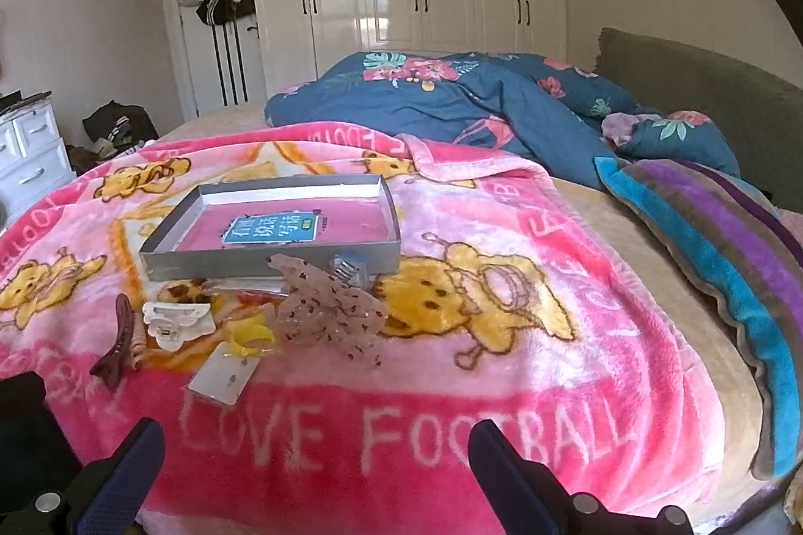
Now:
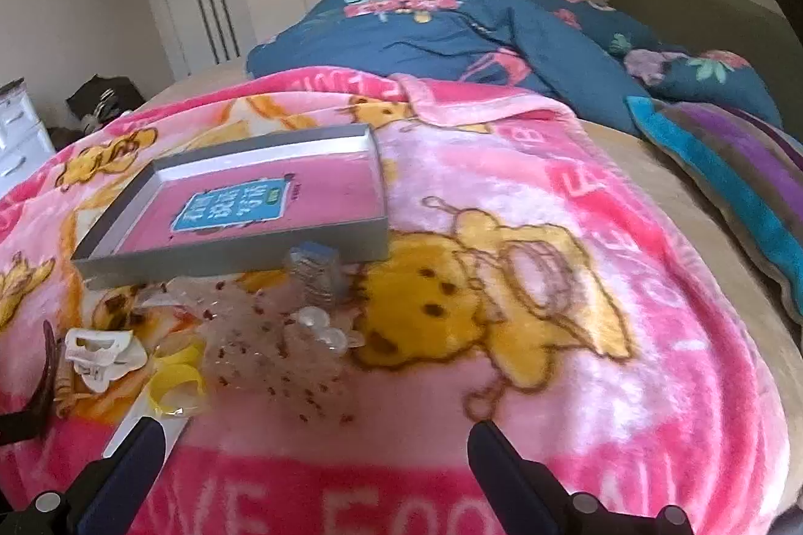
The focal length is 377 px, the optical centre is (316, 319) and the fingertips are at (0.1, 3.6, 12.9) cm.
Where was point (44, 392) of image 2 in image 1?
[120, 348]
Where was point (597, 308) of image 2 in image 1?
[548, 307]
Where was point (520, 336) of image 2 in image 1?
[491, 322]
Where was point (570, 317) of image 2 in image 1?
[527, 309]
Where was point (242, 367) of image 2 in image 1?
[306, 325]
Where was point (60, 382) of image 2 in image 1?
[135, 341]
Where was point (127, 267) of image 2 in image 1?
[188, 264]
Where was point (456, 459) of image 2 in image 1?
[452, 390]
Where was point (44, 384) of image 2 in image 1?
[120, 342]
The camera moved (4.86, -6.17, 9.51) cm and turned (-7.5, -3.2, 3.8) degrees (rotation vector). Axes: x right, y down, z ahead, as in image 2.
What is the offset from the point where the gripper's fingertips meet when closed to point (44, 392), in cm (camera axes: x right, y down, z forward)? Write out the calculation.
Match in image 1: (120, 348)
Lens distortion: too large to triangulate
Depth by eye ≈ 23.1 cm
Right of the camera ≈ -21.0 cm
Down from the camera ≈ 5.7 cm
Offset = (right, down, depth) − fingertips = (-21.0, 5.7, 23.1) − (0.1, 3.6, 12.9) = (-21.1, 2.1, 10.2) cm
If I closed now, would that point be between the fingertips? no
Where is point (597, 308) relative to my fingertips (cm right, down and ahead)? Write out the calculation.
Match in image 1: (548, 307)
Lens distortion: too large to triangulate
Depth by eye ≈ 20.9 cm
Right of the camera ≈ 19.6 cm
Down from the camera ≈ -0.7 cm
Offset = (right, down, depth) − fingertips = (19.6, -0.7, 20.9) − (0.1, 3.6, 12.9) = (19.5, -4.3, 8.0) cm
If I closed now, would that point be between the fingertips? no
